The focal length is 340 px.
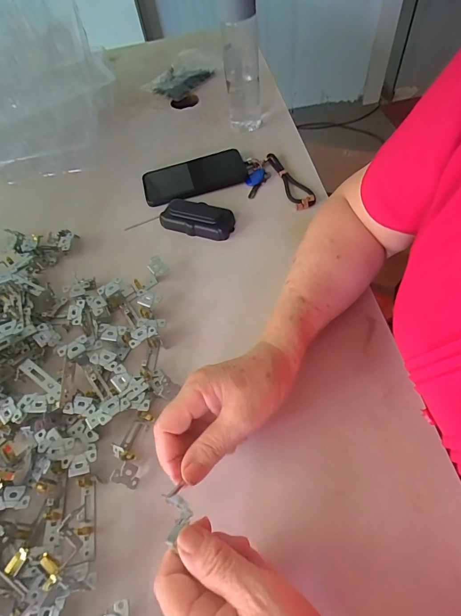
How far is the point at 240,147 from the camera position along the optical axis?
0.603 meters

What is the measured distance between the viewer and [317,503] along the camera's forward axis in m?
0.304

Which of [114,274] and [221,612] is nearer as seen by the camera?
[221,612]

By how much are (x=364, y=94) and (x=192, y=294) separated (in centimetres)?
211.1

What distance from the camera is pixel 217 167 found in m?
0.567

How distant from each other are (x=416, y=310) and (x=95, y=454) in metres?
0.309

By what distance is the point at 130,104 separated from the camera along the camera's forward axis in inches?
28.16

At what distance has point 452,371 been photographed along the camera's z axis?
0.756 ft

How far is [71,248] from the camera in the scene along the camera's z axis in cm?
50.0

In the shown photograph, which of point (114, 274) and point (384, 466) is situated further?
point (114, 274)

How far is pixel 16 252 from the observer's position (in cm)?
49.7

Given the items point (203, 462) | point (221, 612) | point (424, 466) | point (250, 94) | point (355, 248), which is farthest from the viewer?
point (250, 94)

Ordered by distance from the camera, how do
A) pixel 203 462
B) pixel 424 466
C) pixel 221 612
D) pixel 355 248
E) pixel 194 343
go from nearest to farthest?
pixel 221 612
pixel 203 462
pixel 424 466
pixel 355 248
pixel 194 343

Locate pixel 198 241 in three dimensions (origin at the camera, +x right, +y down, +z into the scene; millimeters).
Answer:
(-46, -96, 494)

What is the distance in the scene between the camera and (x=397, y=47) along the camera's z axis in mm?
1767

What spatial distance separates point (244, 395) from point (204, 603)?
13.1 centimetres

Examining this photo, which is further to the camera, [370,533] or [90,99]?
[90,99]

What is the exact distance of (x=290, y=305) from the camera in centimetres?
33.9

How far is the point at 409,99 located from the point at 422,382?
248.1 centimetres

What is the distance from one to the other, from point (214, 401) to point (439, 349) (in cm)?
17.1

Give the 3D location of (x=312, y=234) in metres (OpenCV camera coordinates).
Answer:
(0.092, -0.082, 0.386)

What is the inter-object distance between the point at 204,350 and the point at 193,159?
356 mm

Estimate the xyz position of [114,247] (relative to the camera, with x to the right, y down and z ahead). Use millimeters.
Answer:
(-172, -90, 510)
